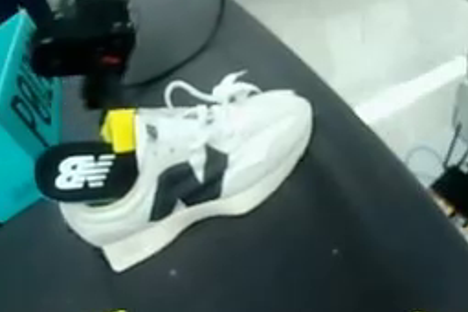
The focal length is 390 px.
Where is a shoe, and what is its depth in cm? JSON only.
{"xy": [211, 160], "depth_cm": 37.8}
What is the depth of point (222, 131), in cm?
38.2
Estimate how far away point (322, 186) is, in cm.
40.8
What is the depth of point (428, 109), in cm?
145.9
